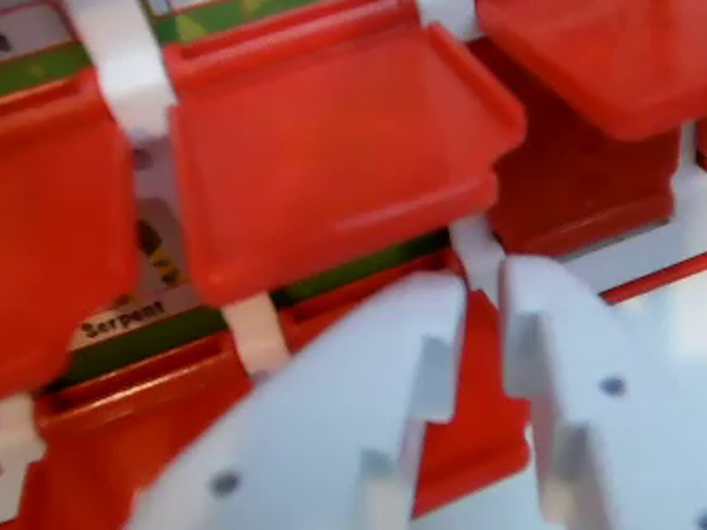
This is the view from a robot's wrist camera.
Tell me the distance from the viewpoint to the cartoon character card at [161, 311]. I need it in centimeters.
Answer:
9.6 cm
